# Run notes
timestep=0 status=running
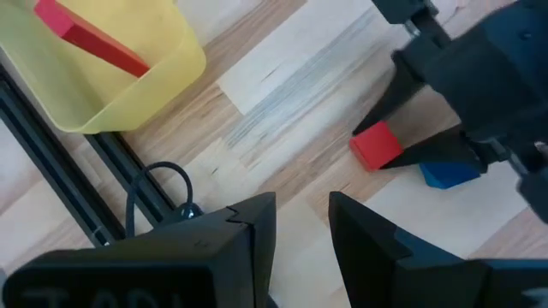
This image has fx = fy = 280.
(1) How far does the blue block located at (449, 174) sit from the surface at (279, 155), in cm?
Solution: about 14.3 centimeters
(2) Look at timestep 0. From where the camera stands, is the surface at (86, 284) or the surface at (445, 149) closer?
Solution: the surface at (86, 284)
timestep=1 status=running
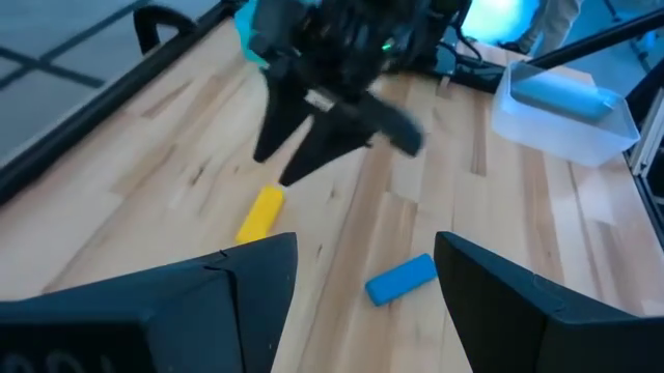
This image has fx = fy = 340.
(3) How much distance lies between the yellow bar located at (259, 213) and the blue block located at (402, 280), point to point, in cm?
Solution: about 15.9 centimeters
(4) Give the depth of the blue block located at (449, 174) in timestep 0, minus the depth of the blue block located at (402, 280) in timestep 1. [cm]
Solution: -10.8 centimeters
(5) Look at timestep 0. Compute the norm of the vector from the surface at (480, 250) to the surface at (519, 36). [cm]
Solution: about 19.4 centimeters
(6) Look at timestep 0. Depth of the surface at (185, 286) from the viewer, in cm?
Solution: about 3.5 centimeters
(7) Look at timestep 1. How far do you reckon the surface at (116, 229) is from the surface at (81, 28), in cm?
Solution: about 224.6 centimeters
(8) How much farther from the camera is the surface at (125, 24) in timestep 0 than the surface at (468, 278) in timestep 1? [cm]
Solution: 19.1 centimeters
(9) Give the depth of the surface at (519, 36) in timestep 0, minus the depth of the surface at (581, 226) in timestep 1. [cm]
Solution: -31.1 centimeters
